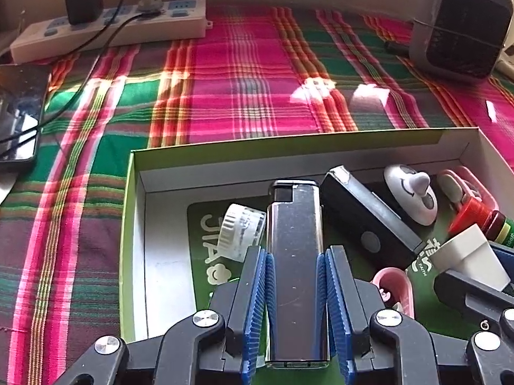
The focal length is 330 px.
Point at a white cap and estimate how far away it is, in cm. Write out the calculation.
Pixel: (241, 228)
Endpoints: (232, 260), (248, 207)
Size in pixels = √((248 − 232)² + (260 − 207)²) = 55 px
Physical size ≈ 2.6 cm
Depth = focal length × physical size ÷ size in pixels = 330 × 2.6 ÷ 55 = 15.6 cm
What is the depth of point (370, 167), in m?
0.215
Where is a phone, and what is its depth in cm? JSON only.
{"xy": [16, 102], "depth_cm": 20.3}
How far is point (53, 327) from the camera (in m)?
0.118
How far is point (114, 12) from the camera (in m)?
0.324
